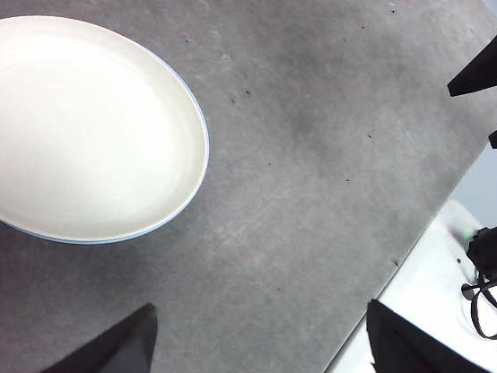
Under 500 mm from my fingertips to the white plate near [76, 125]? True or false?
true
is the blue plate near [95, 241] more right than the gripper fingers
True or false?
false
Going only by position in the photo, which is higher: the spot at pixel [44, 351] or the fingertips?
the fingertips
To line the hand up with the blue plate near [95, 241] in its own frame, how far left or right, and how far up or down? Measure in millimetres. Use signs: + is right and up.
-120, -47
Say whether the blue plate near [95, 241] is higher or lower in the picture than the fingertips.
higher
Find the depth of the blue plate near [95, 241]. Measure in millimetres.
289
